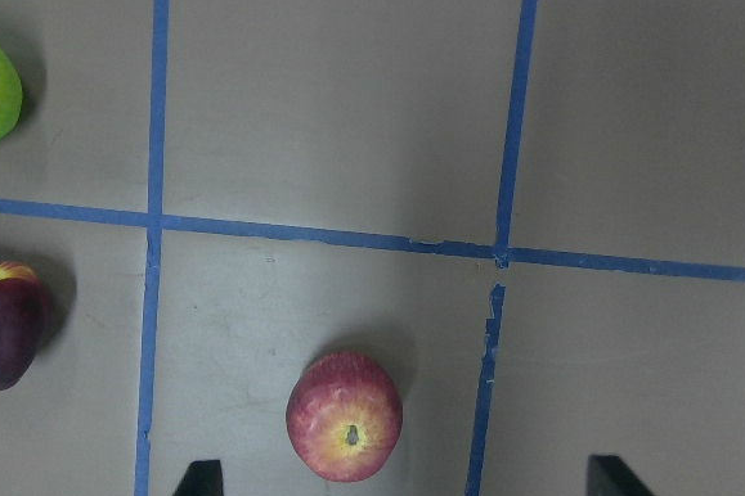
Prompt: do i go right to grab the apple at pixel column 344, row 411? (Y/N)
Response: N

Prompt: How far away along the pointing direction is the apple at pixel column 344, row 411 from the gripper fingertips? [centimetres] Reply in plain English.
Response: Close to 19.5 cm.

